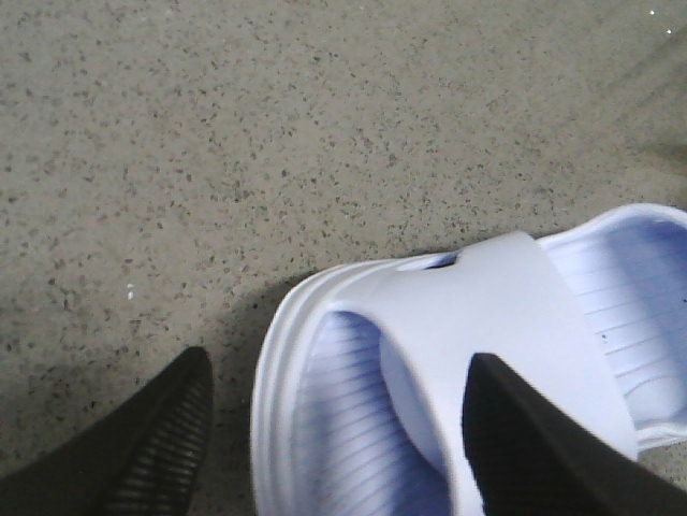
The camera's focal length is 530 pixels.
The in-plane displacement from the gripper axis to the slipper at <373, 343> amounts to 1.1 centimetres to the right and 2.3 centimetres down.
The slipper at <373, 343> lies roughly 6.0 centimetres from the fingertips.
